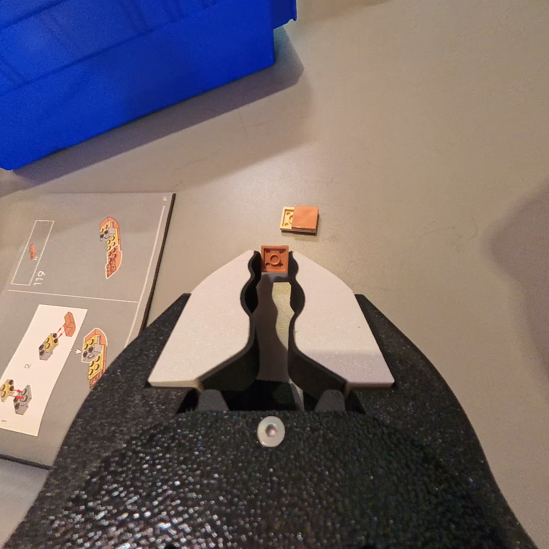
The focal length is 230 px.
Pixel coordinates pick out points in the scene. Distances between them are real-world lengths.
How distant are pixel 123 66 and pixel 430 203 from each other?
23.6cm

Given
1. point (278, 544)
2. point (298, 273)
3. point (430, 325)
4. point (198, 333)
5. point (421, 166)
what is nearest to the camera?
point (278, 544)

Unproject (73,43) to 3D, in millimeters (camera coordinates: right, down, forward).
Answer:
(-129, -148, 147)

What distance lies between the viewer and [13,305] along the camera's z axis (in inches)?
6.79

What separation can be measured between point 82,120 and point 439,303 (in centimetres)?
30.1

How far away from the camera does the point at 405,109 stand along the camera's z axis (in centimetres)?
16.8

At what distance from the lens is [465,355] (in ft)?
0.404

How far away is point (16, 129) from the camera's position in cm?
18.4

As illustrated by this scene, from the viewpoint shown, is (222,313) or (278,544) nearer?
(278,544)

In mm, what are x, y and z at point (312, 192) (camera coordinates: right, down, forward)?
(27, -58, 163)

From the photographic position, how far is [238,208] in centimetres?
16.9

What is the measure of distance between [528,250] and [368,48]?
0.632 ft

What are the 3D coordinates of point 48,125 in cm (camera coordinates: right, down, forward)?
(-18.5, -12.2, 18.9)

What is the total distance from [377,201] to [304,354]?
126 mm

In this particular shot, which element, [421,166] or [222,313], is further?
[421,166]

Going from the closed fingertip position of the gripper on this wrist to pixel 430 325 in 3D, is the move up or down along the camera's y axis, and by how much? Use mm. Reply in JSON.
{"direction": "down", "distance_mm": 40}

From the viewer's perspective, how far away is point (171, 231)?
0.172 meters

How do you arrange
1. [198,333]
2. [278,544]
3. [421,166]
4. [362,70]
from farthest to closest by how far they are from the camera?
[362,70] → [421,166] → [198,333] → [278,544]

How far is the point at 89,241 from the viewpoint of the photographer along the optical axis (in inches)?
7.05

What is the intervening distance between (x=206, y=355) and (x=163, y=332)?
0.060 feet

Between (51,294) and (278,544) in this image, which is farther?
(51,294)

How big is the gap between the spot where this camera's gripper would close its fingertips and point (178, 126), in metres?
0.153

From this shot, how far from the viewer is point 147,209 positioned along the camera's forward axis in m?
0.179

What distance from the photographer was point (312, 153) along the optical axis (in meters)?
0.171

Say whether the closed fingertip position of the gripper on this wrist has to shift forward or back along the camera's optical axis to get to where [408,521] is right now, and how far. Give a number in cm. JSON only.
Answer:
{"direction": "back", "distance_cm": 10.4}

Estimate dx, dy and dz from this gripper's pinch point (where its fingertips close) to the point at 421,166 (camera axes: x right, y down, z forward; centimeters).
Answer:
(9.9, -6.1, 1.2)

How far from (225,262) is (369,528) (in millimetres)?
140
